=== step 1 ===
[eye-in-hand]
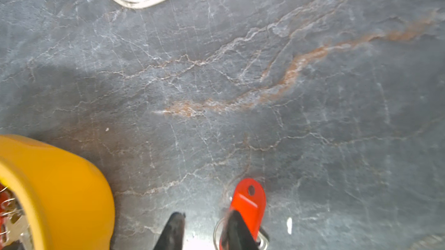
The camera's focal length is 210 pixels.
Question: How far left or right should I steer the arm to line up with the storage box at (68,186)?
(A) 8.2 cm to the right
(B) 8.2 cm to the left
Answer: B

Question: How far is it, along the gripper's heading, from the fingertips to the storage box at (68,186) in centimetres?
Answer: 2.6 cm

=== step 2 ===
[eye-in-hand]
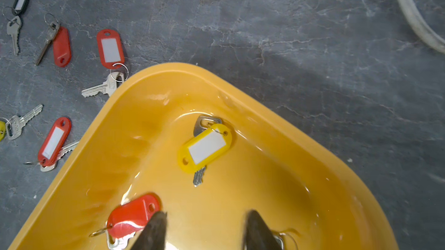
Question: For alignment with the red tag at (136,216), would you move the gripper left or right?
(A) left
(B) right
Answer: A

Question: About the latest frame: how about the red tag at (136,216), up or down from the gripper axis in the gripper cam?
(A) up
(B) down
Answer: B

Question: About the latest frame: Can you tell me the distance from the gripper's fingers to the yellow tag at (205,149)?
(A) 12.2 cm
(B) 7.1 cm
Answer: B

